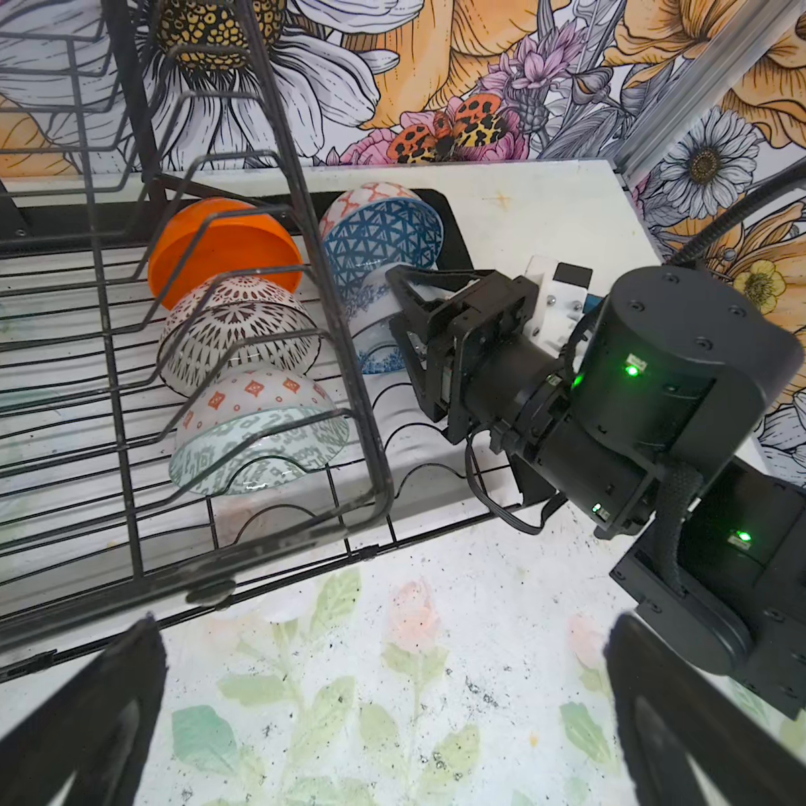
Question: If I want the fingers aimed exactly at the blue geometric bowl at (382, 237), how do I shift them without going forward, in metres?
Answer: 0.001 to the left; 0.028 up

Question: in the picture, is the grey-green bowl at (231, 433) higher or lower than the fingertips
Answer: higher

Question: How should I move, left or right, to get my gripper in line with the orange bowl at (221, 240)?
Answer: left

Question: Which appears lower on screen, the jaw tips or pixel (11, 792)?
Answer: pixel (11, 792)

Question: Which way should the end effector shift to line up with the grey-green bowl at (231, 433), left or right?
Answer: left

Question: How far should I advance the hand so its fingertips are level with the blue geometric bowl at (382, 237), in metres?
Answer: 0.306

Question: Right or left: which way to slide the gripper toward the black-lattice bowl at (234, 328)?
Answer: left

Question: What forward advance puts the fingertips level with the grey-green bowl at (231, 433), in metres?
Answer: 0.166

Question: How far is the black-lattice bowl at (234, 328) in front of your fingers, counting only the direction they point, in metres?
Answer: 0.216

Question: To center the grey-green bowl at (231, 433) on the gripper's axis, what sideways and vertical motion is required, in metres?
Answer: 0.089 to the left; 0.053 down

